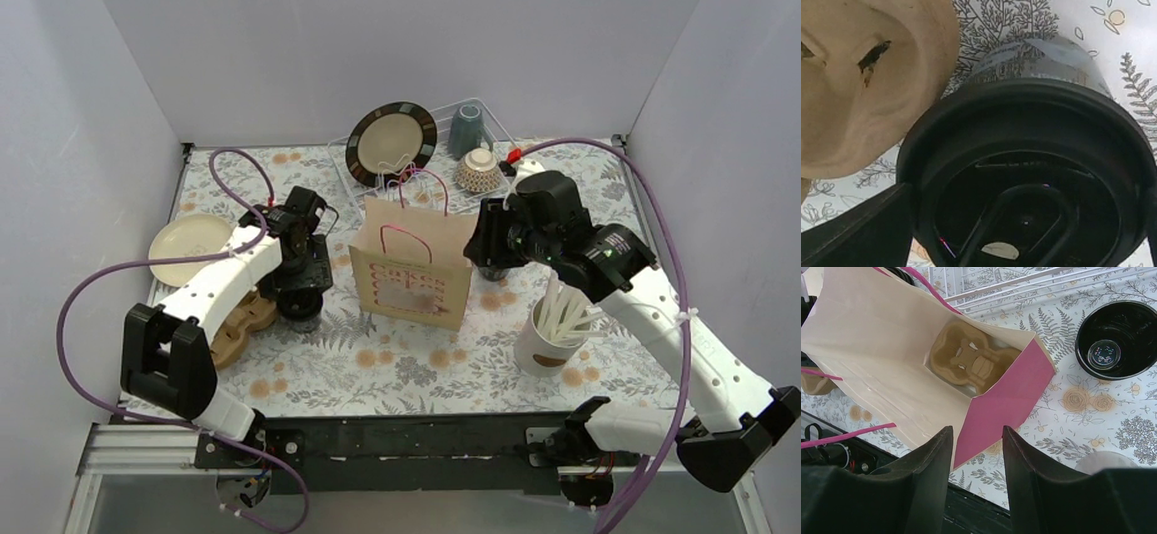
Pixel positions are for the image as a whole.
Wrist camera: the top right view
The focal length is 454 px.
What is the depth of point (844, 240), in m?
0.10
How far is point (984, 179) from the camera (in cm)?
14.1
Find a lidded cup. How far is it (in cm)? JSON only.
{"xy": [1019, 151], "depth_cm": 13.0}
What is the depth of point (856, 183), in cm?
28.4
